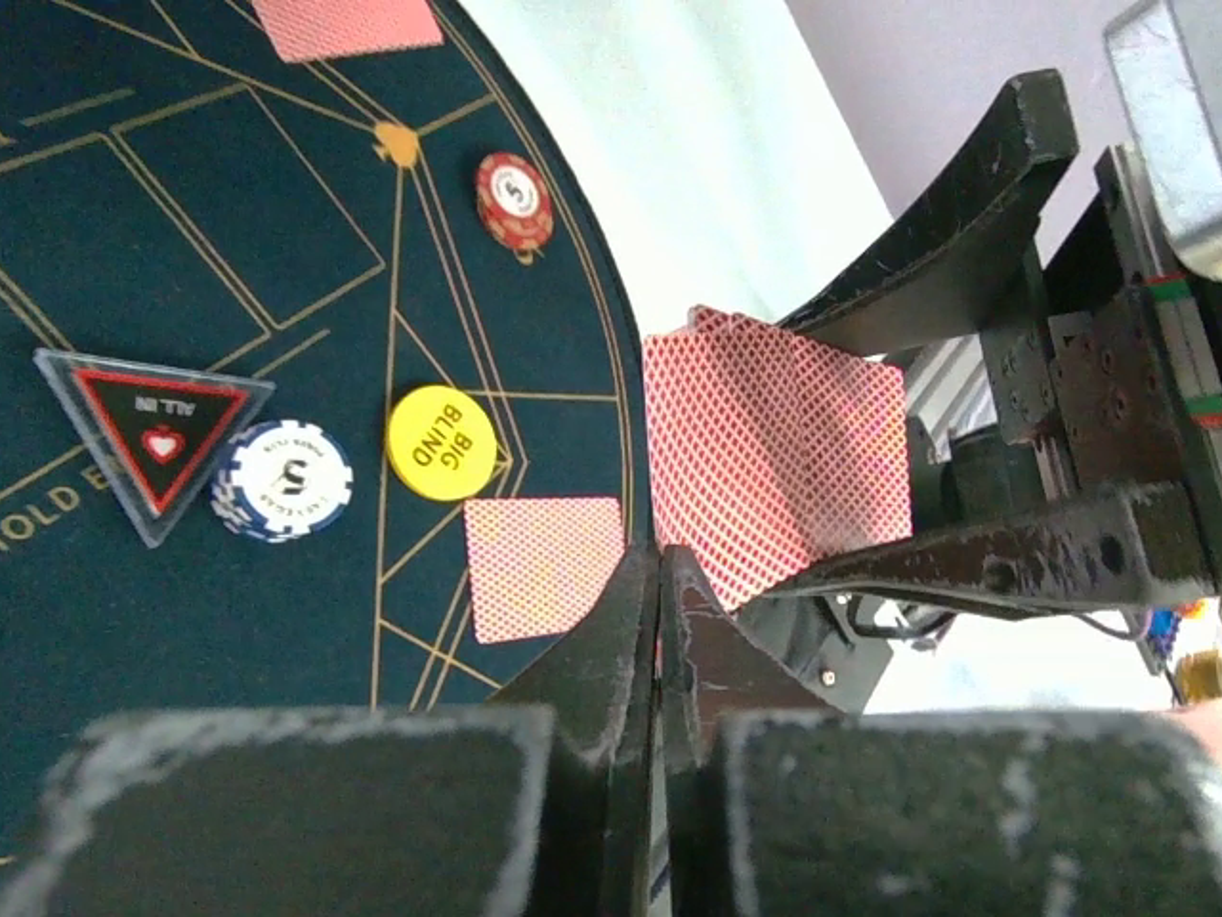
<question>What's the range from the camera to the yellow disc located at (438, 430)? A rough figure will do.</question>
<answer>0.36 m or so.</answer>
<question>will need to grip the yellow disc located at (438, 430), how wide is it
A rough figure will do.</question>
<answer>I'd put it at 0.05 m.</answer>
